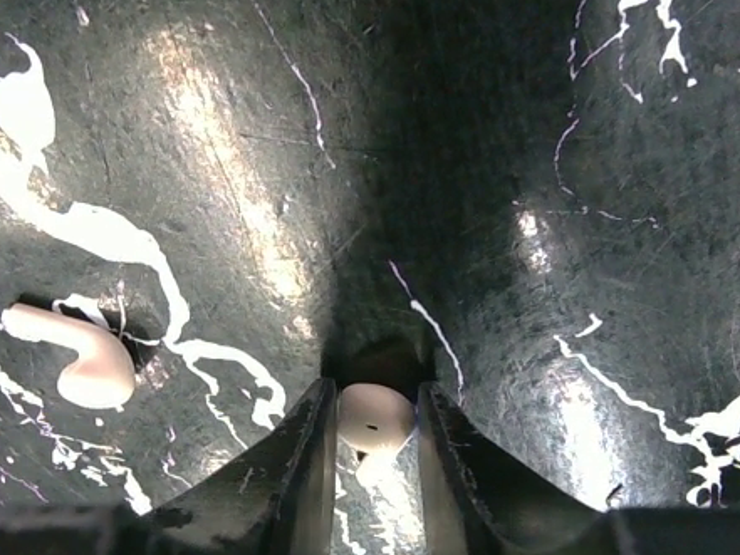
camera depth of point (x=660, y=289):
5 inches
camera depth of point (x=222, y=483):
3 inches
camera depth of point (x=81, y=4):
4 inches
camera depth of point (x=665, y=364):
6 inches
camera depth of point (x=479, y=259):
5 inches
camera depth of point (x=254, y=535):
3 inches
